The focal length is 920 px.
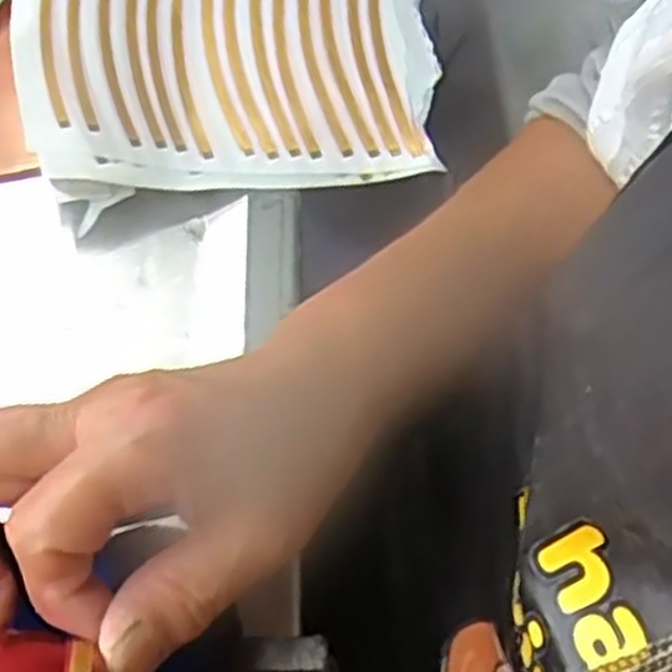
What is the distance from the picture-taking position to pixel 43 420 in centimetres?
24.6

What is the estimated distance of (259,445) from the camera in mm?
246

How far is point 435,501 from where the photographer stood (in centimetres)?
34.4

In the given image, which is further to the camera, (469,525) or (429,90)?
(429,90)

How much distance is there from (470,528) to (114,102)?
9.62 inches

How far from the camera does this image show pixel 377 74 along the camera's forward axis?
442mm

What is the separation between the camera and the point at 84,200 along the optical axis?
406 millimetres

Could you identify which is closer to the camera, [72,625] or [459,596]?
[72,625]

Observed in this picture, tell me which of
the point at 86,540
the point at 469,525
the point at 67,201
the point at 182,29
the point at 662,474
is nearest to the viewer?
the point at 662,474

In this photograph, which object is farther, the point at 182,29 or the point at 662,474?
the point at 182,29

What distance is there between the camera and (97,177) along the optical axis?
39.4 cm

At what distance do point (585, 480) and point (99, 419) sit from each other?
12.3 cm

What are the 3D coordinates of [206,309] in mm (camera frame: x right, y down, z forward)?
(-56, -11, 390)

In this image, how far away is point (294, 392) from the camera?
0.843 feet

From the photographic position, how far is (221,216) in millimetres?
411

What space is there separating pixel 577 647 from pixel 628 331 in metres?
0.08

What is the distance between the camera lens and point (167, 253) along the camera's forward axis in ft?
1.30

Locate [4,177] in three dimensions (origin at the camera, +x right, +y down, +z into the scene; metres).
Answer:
(-0.156, -0.074, 0.420)

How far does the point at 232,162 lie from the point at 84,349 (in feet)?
0.35

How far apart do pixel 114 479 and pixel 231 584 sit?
43 millimetres

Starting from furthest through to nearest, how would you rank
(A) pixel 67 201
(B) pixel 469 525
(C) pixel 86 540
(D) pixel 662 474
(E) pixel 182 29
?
(E) pixel 182 29 → (A) pixel 67 201 → (B) pixel 469 525 → (C) pixel 86 540 → (D) pixel 662 474

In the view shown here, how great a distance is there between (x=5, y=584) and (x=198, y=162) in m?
0.23

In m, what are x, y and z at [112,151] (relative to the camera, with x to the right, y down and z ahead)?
(-0.100, -0.083, 0.403)
